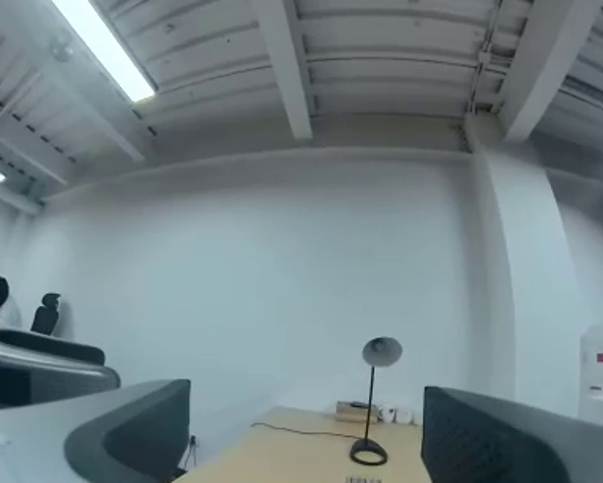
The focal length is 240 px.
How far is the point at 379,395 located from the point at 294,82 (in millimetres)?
1981

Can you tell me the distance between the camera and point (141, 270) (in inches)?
73.01

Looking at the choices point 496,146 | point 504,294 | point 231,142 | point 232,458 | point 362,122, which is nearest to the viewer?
point 232,458

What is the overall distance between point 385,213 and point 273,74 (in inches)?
52.41

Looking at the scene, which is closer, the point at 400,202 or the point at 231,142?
the point at 400,202

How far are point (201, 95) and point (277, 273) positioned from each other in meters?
1.684

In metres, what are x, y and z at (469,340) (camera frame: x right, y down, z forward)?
(1.009, 0.564, 1.170)

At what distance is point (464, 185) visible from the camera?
1.550 m

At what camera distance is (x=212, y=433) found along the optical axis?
1236 mm

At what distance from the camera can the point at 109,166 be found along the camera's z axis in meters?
2.503

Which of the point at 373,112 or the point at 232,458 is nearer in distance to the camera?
the point at 232,458

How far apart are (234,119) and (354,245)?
1.605 meters

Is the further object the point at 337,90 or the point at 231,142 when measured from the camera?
the point at 231,142

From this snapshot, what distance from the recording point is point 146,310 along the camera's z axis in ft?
5.566

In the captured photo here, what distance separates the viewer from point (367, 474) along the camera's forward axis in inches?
21.09

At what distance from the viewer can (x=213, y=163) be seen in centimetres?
206.4

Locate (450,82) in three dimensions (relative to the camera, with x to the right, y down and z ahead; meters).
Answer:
(1.063, -1.178, 1.429)

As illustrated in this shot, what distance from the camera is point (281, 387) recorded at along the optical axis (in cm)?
128.4

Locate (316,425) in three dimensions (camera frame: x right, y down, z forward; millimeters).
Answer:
(75, 900, 968)

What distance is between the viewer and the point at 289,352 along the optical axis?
4.461 ft

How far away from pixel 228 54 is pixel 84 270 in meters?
2.522

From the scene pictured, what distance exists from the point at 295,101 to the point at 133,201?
1.914 metres

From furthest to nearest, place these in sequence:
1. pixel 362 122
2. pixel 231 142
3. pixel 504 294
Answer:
pixel 231 142, pixel 362 122, pixel 504 294
